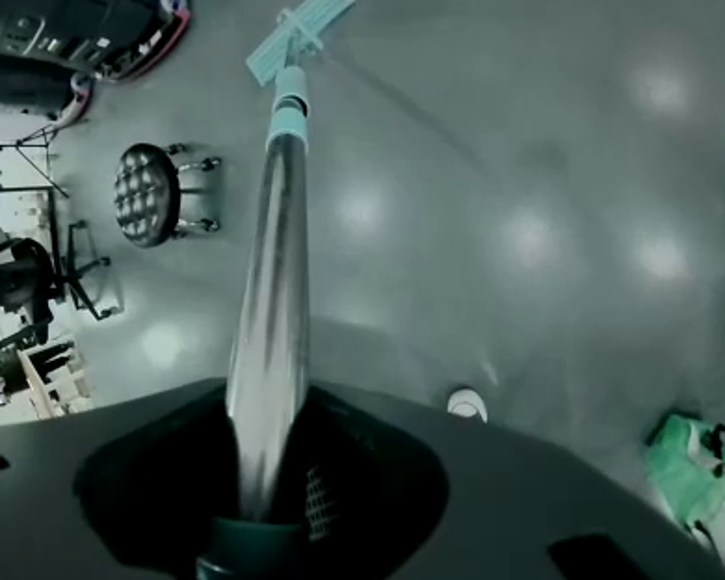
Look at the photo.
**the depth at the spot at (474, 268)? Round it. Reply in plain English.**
Relative to the camera, the spot at (474, 268) sits at a depth of 70 cm.

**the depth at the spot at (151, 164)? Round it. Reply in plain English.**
Relative to the camera, the spot at (151, 164) sits at a depth of 59 cm.

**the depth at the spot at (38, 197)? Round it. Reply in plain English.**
Relative to the camera, the spot at (38, 197) sits at a depth of 117 cm.

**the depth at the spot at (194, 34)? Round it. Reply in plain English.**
Relative to the camera, the spot at (194, 34) sits at a depth of 62 cm.

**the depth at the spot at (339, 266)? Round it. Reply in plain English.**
Relative to the camera, the spot at (339, 266) sits at a depth of 78 cm.

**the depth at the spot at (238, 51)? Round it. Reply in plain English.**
Relative to the camera, the spot at (238, 51) sits at a depth of 63 cm.

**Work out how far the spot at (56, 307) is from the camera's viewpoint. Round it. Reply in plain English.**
Along the camera's viewing axis, the spot at (56, 307) is 172 cm out.

